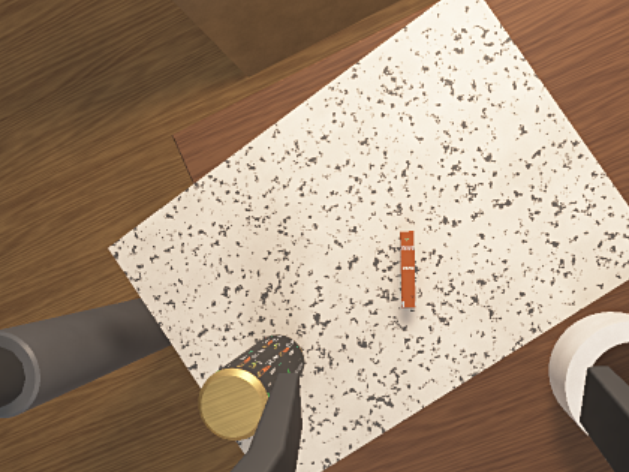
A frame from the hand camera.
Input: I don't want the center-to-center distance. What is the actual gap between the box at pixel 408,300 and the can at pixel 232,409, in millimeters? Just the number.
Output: 106
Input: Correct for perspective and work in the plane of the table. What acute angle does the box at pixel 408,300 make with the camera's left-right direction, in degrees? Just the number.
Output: 88
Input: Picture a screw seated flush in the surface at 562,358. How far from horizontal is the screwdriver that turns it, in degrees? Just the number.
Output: 0
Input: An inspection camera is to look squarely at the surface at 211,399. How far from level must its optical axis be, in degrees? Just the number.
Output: 89
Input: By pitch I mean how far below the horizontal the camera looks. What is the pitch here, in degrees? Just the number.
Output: 79
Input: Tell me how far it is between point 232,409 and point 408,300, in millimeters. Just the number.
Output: 182
